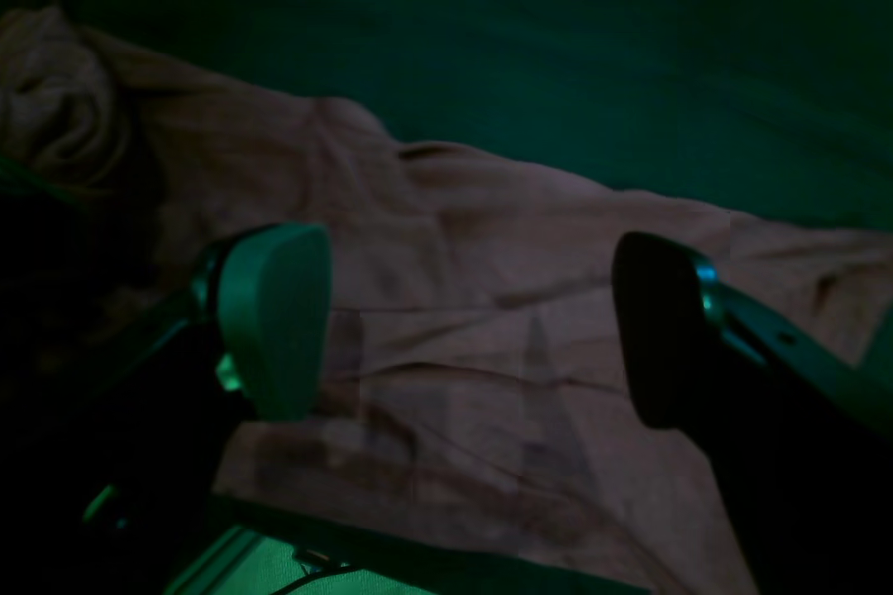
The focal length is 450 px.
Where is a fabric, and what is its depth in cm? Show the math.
Location: (463, 447)
Opposite edges: (334, 521), (436, 142)
Size in the image = √((436 - 334)² + (521 - 142)²) = 392 px
Physical size ≈ 19.2 cm
Depth = focal length × physical size / size in the image = 450 × 19.2 / 392 = 22.0 cm
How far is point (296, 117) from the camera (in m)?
0.222
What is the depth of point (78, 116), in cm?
22.0
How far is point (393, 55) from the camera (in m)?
0.223
